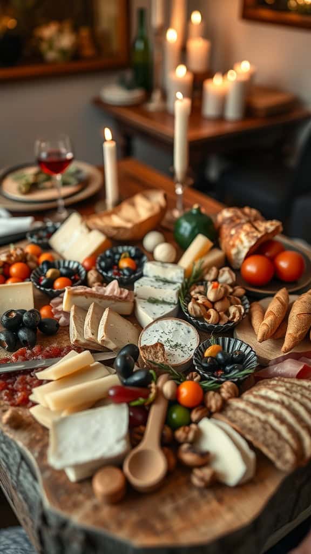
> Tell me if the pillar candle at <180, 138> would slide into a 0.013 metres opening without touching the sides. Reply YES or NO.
NO.
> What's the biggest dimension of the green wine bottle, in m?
0.27 metres.
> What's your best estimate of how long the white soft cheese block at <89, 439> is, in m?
0.12 metres.
